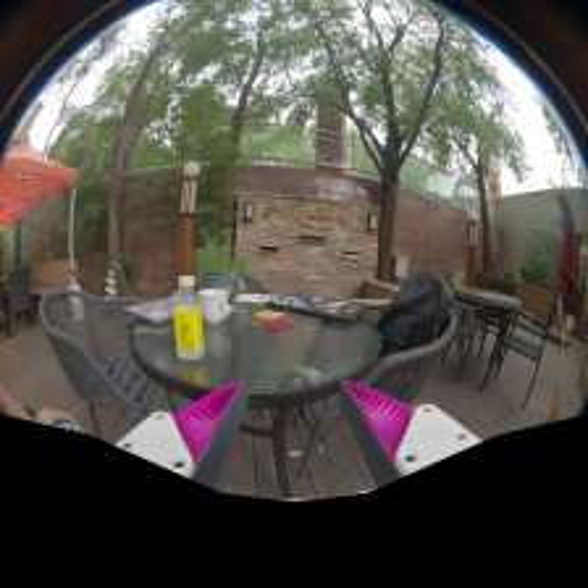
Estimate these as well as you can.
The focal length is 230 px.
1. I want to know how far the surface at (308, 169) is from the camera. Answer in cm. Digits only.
370.8
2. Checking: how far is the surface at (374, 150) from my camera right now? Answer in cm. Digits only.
376.0
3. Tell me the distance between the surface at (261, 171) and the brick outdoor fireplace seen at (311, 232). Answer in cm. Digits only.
140.3
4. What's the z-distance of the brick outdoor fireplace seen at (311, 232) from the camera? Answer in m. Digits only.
3.976
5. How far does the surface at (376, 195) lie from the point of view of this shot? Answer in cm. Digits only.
407.6
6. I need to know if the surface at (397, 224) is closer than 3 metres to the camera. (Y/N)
N.
